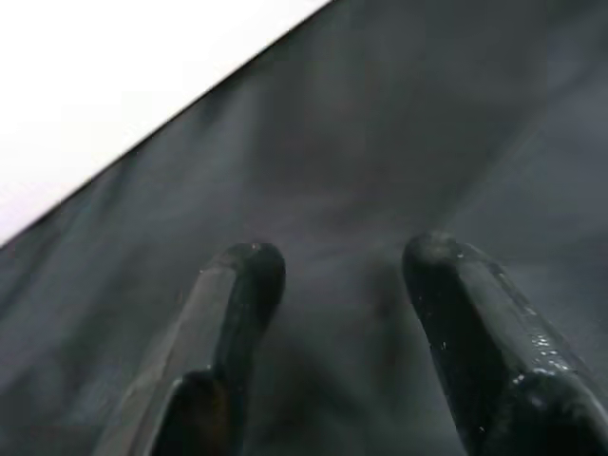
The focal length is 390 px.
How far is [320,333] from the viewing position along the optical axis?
110 mm

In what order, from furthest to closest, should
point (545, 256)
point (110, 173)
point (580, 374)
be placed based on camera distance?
point (110, 173)
point (545, 256)
point (580, 374)

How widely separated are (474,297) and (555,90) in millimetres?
119

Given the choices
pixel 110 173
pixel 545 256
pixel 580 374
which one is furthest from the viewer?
pixel 110 173

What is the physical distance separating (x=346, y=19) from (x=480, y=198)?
0.371 ft

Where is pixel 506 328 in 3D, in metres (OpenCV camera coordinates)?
(0.032, 0.016, 0.060)

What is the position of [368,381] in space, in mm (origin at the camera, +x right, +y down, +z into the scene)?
(17, 41, 102)

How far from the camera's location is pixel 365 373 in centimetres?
10.4

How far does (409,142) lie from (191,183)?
8.5 centimetres

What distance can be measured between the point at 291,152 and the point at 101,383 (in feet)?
0.338

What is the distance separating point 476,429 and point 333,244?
0.070 meters

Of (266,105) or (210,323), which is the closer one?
(210,323)

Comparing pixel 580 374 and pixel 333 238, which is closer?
pixel 580 374

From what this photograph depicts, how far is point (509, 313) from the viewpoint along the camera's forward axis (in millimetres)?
62

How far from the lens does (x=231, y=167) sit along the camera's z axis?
0.490ft

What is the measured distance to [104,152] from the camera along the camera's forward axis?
158 mm

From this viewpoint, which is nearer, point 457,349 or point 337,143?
point 457,349

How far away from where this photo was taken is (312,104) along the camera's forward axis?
6.29 inches

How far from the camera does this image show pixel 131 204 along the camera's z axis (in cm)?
14.8

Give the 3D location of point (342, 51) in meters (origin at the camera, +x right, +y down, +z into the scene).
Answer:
(0.016, -0.081, 0.171)

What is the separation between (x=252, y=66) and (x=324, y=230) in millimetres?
91

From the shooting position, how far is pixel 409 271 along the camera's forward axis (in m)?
0.091

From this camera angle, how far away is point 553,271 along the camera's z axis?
109mm
